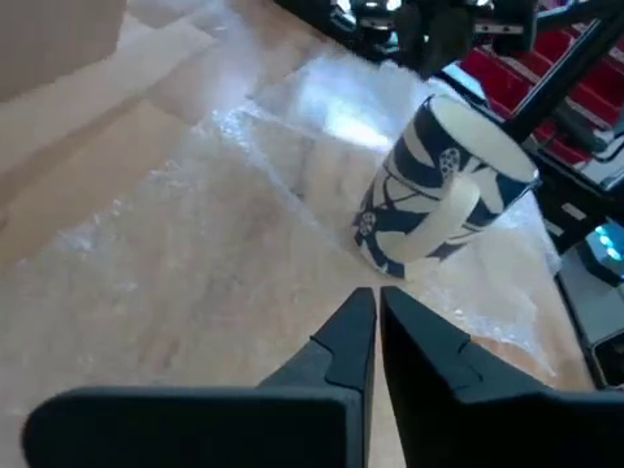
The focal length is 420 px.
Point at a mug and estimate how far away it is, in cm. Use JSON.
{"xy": [456, 173], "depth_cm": 23.2}
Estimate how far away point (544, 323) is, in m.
0.366
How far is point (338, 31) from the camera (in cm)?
61.6
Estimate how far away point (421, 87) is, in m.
0.677
